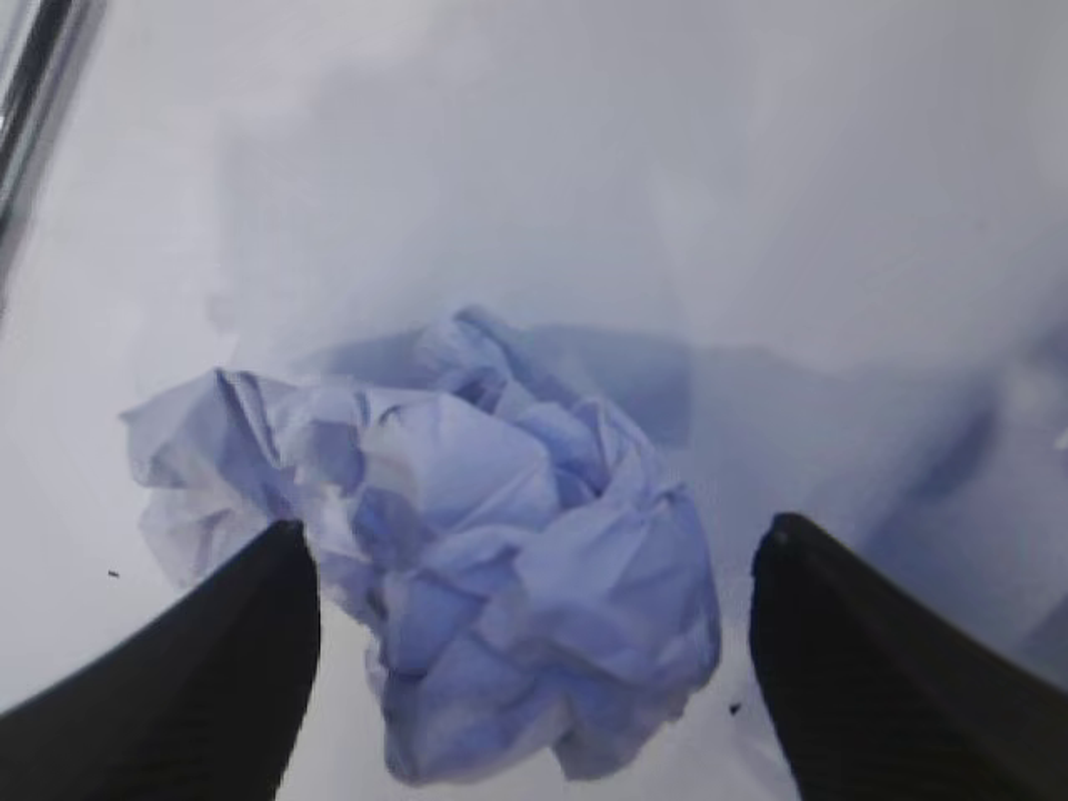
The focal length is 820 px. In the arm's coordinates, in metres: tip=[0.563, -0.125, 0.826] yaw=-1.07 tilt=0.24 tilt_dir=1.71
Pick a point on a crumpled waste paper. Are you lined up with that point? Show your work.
Crumpled waste paper: at (503, 551)
Where the gripper would land: (529, 540)
Gap right in the picture ≈ 0.002 m
Gap up in the picture ≈ 0.012 m
Picture right, in the arm's axes = (cos(yaw), sin(yaw)) = (cos(-1.07), sin(-1.07)) = (0.480, -0.877)
Picture up, in the arm's axes = (-sin(yaw), cos(yaw)) = (0.877, 0.480)
Move = gap right * picture right + gap up * picture up = 0.002 * (0.480, -0.877) + 0.012 * (0.877, 0.480) = (0.011, 0.004) m
Goal = tip + move = (0.563, -0.125) + (0.011, 0.004) = (0.574, -0.121) m
Distance to move = sqrt(0.011^2 + 0.004^2) = 0.012 m
Lined up (within 0.02 m)? 0.012 < 0.02, so yes
